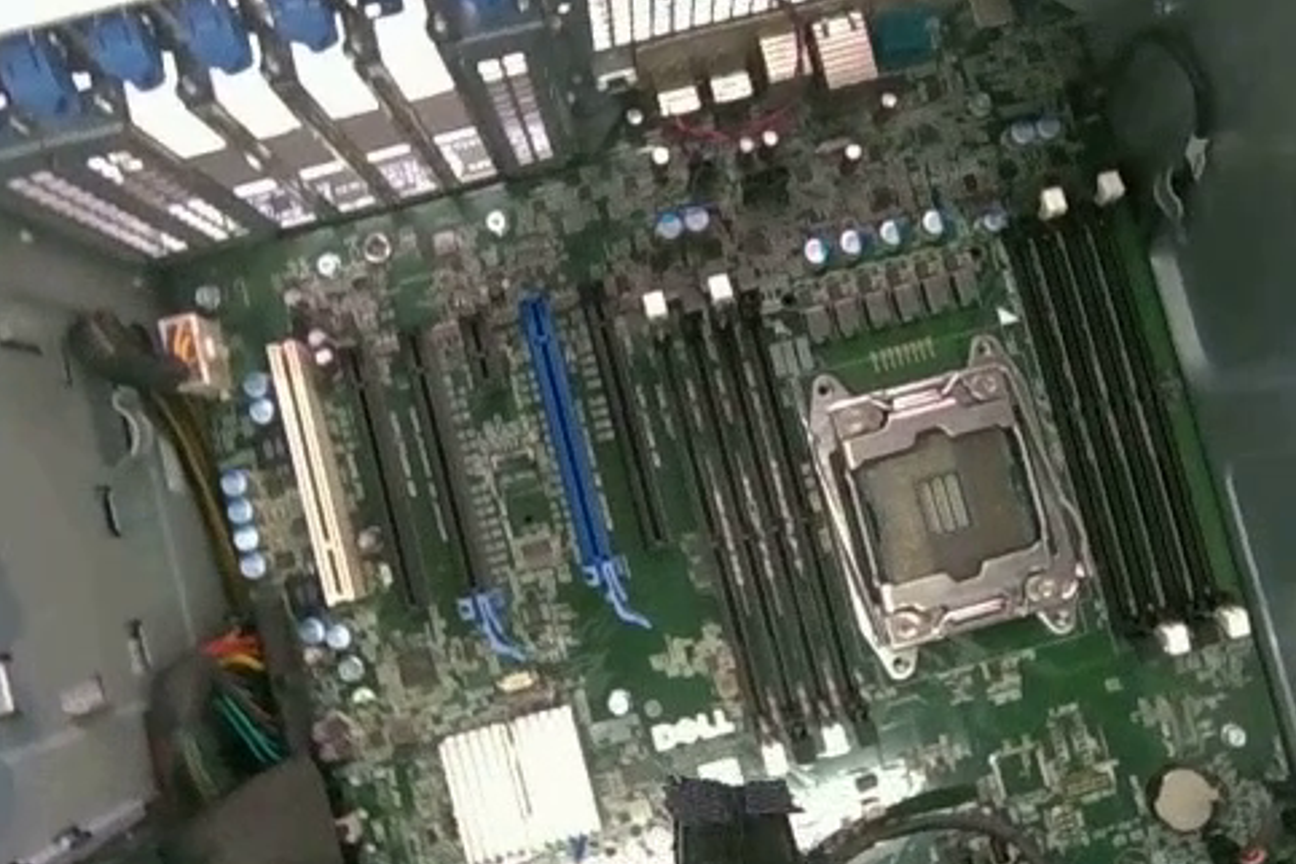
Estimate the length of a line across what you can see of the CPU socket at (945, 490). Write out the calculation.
True size ≈ 8.3 cm
Edges: (916, 382), (982, 625)
Size in the image = √((982 - 916)² + (625 - 382)²) = 252 px
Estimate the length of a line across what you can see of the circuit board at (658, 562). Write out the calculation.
True size ≈ 30.6 cm
Edges: (306, 670), (1183, 402)
Size in the image = √((1183 - 306)² + (670 - 402)²) = 917 px
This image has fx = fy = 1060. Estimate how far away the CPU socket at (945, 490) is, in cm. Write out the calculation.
Depth = focal length · true size / size in the image = 1060 · 8.3 / 252 = 34.9 cm
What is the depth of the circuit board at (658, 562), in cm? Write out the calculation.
Depth = focal length · true size / size in the image = 1060 · 30.6 / 917 = 35.4 cm
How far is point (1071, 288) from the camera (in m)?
0.359
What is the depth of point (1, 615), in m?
0.234
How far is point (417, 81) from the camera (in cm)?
26.8
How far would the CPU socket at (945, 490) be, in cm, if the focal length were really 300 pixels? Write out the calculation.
Depth = focal length · true size / size in the image = 300 · 8.3 / 252 = 9.9 cm
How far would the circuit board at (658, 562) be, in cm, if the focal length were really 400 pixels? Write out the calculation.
Depth = focal length · true size / size in the image = 400 · 30.6 / 917 = 13.3 cm
